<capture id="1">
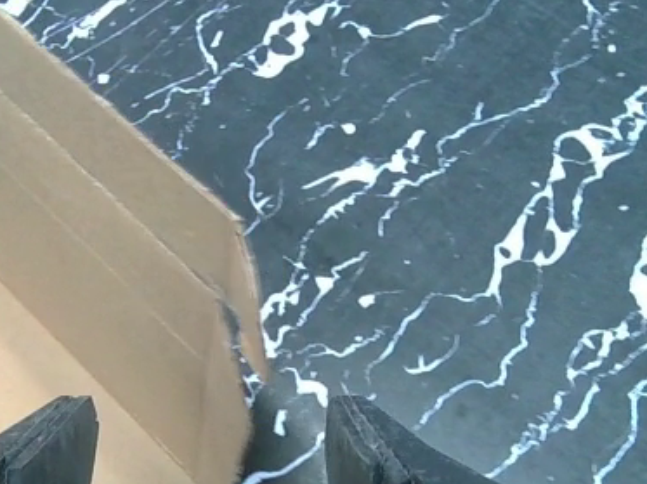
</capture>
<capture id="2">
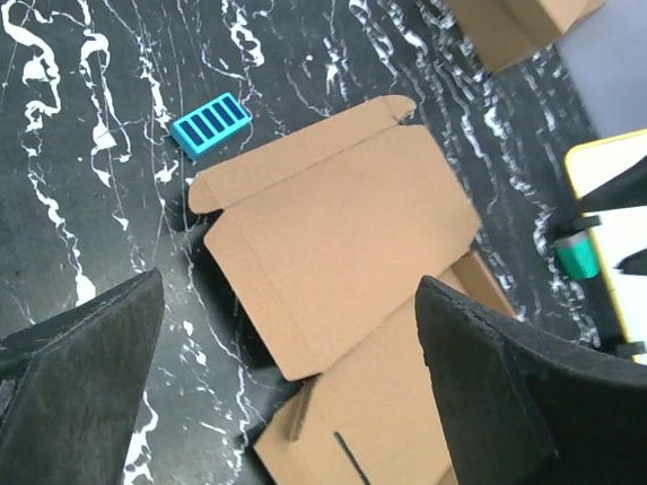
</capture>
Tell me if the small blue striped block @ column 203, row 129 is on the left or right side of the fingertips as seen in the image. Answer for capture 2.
Left
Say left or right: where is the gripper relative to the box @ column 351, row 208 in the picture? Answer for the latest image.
Left
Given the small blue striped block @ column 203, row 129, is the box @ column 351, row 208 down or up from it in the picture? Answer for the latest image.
Down
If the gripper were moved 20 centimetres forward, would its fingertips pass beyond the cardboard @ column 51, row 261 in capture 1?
Yep
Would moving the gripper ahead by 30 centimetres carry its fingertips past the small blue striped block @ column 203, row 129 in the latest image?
Yep
